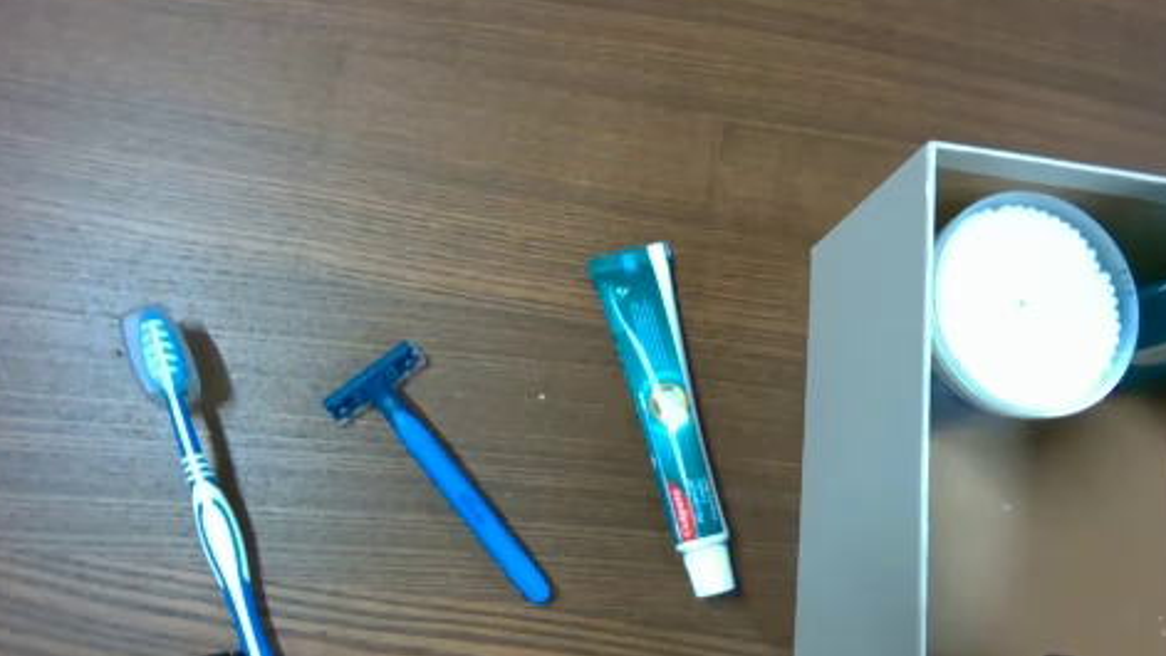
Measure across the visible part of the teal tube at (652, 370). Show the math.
Real size ≈ 14.3 cm
Edge pixels: (627, 248), (698, 595)
Apparent size = sqrt((698 - 627)^2 + (595 - 248)^2) = 354 px
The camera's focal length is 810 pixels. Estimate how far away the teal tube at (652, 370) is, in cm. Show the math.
Distance from the camera = focal length * real size / apparent size = 810 * 14.3 / 354 = 32.7 cm
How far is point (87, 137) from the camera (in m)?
0.314
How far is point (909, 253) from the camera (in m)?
0.262
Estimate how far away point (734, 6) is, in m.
0.368
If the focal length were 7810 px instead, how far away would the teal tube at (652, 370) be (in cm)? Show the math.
Distance from the camera = focal length * real size / apparent size = 7810 * 14.3 / 354 = 315.5 cm
